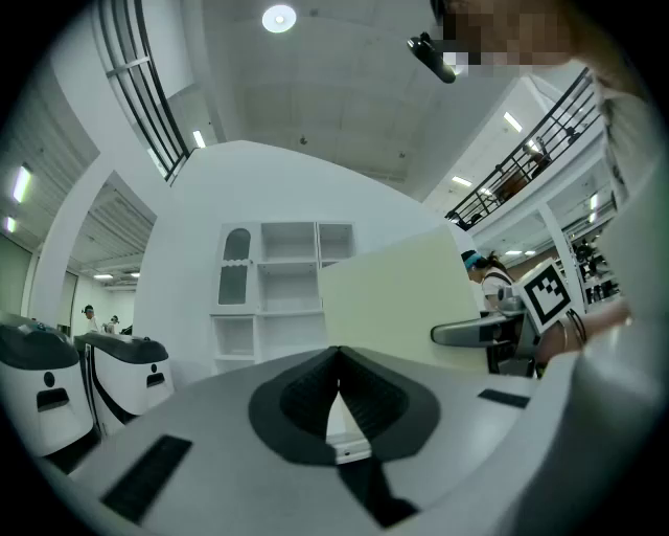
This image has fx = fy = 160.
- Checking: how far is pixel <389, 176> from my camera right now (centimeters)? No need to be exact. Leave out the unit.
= 476
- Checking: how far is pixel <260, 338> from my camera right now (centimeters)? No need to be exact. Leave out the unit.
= 85
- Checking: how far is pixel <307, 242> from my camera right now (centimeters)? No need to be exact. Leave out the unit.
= 127
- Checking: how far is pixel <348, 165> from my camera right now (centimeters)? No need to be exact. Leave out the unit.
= 433
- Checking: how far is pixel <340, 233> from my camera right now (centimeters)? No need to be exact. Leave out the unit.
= 123
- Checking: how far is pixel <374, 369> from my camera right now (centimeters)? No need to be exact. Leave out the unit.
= 7
